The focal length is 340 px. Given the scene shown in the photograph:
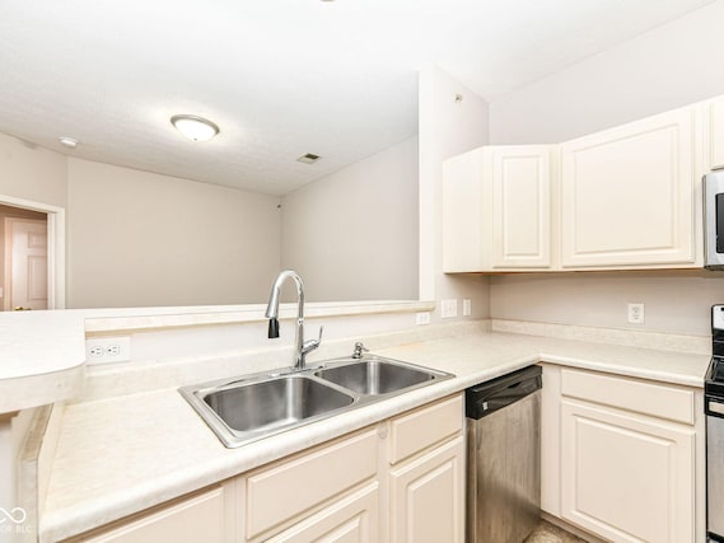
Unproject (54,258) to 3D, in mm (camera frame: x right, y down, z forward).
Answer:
(-3334, -140, 3887)

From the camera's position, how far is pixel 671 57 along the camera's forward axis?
1736 millimetres

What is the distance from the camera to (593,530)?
146 centimetres

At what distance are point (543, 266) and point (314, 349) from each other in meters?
1.33

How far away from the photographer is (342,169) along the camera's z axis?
4.24 meters

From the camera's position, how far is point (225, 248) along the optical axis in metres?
5.19

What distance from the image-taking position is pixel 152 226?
15.1 feet

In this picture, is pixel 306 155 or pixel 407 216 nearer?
pixel 407 216

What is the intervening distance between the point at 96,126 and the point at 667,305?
4.55 metres

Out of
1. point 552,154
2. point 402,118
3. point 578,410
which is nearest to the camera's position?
point 578,410

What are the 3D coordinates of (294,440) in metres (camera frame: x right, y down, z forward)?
(-0.16, 0.41, 0.83)

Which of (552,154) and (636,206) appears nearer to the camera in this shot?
(636,206)

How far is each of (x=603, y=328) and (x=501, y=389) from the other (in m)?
1.00

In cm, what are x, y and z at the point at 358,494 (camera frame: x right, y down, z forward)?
(-1, 64, 98)

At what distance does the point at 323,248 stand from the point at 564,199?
3182mm

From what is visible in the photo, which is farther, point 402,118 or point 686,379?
point 402,118

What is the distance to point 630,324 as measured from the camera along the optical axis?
1.83 meters

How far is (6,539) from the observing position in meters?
0.47

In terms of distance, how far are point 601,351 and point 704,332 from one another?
1.60ft

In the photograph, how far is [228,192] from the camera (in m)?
5.22

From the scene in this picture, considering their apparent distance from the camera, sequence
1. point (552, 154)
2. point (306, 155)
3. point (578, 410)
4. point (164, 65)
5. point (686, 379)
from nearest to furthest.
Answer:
point (686, 379) → point (578, 410) → point (552, 154) → point (164, 65) → point (306, 155)

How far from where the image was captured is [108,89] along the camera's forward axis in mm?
2594

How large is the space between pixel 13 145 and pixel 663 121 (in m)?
5.10
